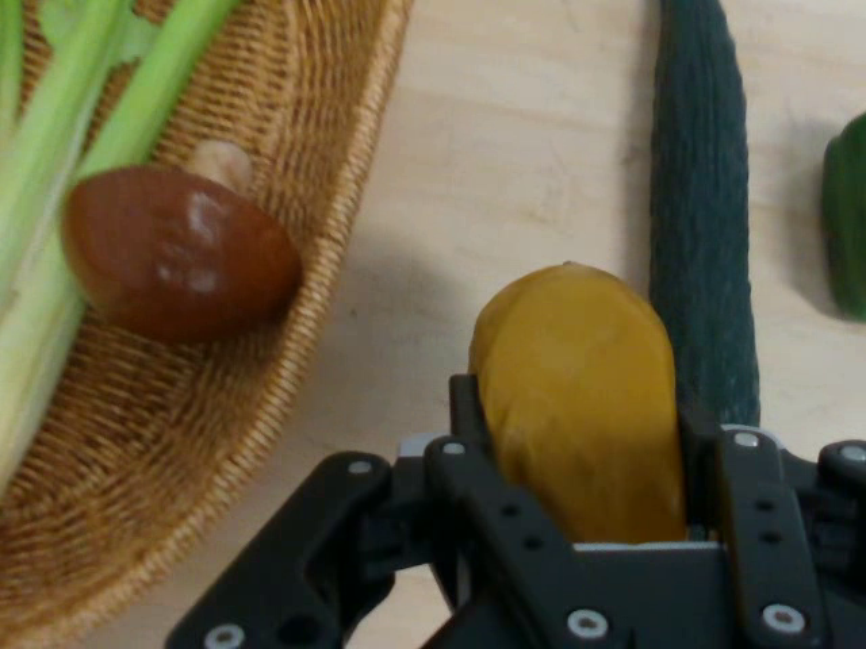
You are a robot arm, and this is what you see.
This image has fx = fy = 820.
estimated width of the brown mushroom (centimeters) = 6.5
nearer item, the basket vs the potato = potato
the dark cucumber at (701, 188) to the green pepper at (845, 217) dist (centimeters) = 5.6
the dark cucumber depth from viewpoint (centimeters) = 30.9
